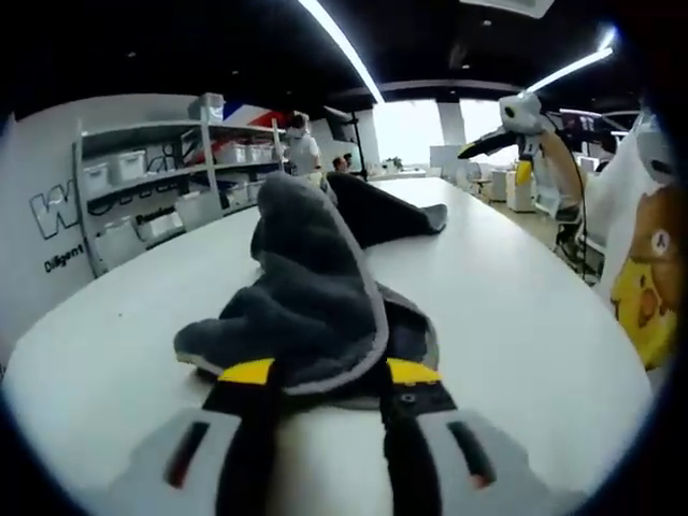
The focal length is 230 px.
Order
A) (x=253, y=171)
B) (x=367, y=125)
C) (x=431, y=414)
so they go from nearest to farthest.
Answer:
(x=431, y=414) < (x=253, y=171) < (x=367, y=125)

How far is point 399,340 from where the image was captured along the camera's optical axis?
13.1cm

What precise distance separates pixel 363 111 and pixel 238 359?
6815 millimetres

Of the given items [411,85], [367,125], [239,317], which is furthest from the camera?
[367,125]

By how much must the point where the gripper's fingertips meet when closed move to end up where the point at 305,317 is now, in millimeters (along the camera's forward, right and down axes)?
(12, -18, -13)

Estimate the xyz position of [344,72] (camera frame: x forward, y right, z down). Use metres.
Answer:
(3.418, 0.126, -3.732)

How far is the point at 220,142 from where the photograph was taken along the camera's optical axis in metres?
2.89

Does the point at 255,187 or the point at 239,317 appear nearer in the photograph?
the point at 239,317

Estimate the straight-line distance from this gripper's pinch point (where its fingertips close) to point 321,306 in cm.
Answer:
2.6

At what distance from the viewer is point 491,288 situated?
0.18 meters

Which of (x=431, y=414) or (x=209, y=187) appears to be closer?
(x=431, y=414)

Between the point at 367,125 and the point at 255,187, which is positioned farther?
the point at 367,125

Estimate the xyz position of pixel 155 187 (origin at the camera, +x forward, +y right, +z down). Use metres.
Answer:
(1.923, -2.168, -0.832)

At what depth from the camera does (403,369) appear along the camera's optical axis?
0.303 feet

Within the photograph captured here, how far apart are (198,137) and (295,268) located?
10.764ft

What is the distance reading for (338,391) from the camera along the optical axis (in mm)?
107

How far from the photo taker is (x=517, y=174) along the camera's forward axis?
236mm

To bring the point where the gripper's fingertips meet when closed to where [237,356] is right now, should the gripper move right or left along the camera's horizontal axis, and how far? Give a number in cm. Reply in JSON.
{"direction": "left", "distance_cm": 5.8}

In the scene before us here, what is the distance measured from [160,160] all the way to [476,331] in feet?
10.37

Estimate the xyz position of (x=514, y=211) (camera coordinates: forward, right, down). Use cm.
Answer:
(342.5, 351.6, -92.9)

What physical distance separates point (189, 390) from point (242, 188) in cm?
316.4

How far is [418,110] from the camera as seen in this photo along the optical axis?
4888 mm

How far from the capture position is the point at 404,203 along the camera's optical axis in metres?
0.32

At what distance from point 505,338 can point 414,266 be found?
0.14 meters

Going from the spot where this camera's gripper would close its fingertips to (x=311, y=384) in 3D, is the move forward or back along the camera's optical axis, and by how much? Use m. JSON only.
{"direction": "back", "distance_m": 0.029}

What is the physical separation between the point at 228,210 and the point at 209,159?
2.271ft

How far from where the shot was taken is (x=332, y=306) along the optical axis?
5.31 inches
